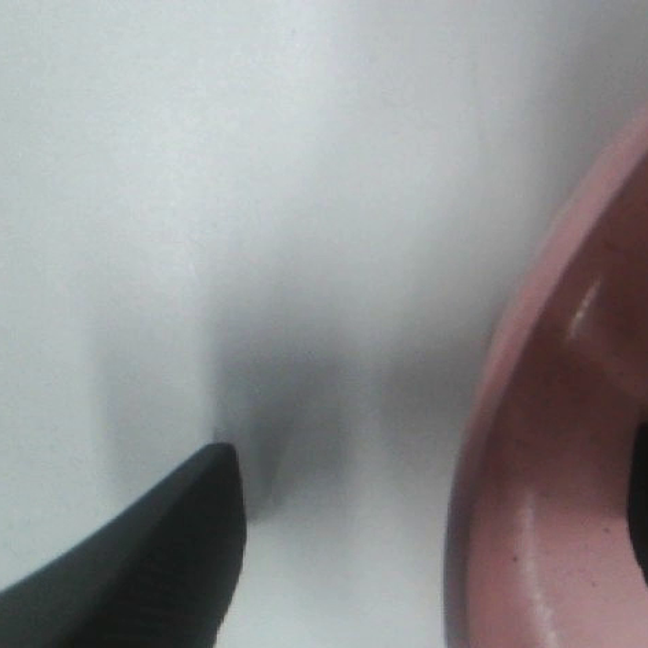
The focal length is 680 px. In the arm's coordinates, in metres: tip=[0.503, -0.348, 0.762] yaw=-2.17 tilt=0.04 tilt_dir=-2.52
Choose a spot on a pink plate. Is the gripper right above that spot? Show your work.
Pink plate: pixel (604, 413)
Spot straight below the gripper: (451, 510)
Gap right in the picture ≈ 0.026 m
Gap up in the picture ≈ 0.019 m
Picture right, in the arm's axes = (cos(yaw), sin(yaw)) = (cos(-2.17), sin(-2.17)) = (-0.564, -0.826)
Picture up, in the arm's axes = (-sin(yaw), cos(yaw)) = (0.826, -0.564)
Move = gap right × picture right + gap up × picture up = 0.026 × (-0.564, -0.826) + 0.019 × (0.826, -0.564) = (0.001, -0.032) m
New position = tip + move = (0.503, -0.348) + (0.001, -0.032) = (0.504, -0.380) m
Length of the move = √(0.001² + (-0.032)²) = 0.032 m
Lined up (within 0.02 m)? 0.032 ≥ 0.02, so no
